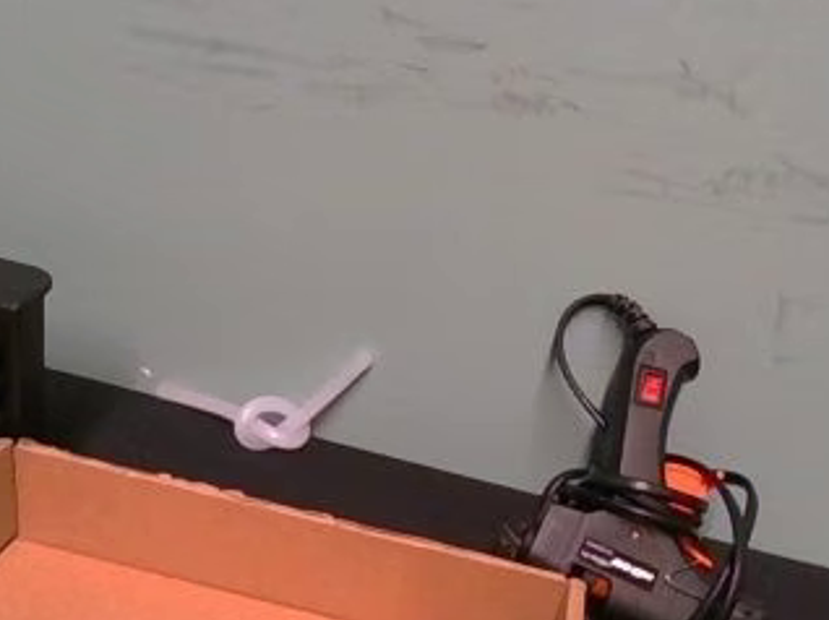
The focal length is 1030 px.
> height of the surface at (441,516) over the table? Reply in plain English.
Measured up from the table, the surface at (441,516) is at 0.0 in.
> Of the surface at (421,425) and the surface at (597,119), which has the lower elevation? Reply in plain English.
The one that's lower is the surface at (421,425).
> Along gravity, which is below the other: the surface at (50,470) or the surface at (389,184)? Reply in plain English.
Of the surface at (50,470) and the surface at (389,184), the surface at (50,470) is lower.
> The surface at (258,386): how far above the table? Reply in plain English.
The surface at (258,386) is 0.7 in above the table.
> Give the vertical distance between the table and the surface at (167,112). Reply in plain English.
Measured up from the table, the surface at (167,112) is at 5.0 in.
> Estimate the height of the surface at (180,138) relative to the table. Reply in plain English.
Relative to the table, the height of the surface at (180,138) is 4.6 in.
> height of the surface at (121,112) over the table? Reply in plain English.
Relative to the table, the height of the surface at (121,112) is 4.8 in.
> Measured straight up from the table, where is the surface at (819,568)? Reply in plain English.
Measured up from the table, the surface at (819,568) is at 0.0 in.
